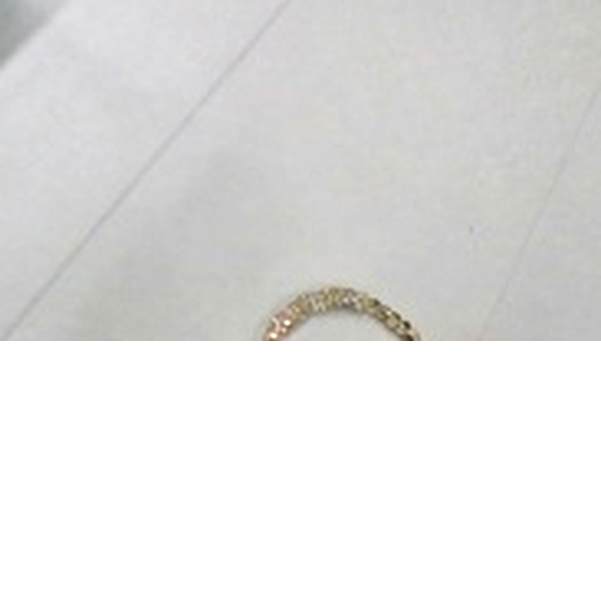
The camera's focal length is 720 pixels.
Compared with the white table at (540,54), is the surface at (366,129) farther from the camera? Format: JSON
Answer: {"estimate": false}
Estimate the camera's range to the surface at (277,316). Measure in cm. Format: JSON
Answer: {"estimate_cm": 16.4}
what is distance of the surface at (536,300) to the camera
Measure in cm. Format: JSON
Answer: {"estimate_cm": 18.9}
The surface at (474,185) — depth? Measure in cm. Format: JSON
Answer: {"estimate_cm": 20.1}
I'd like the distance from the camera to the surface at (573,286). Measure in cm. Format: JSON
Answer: {"estimate_cm": 19.5}
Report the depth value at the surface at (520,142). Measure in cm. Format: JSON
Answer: {"estimate_cm": 21.4}
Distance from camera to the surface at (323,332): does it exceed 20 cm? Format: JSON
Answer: {"estimate": false}
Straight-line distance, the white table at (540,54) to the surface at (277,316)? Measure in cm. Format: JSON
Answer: {"estimate_cm": 12.6}
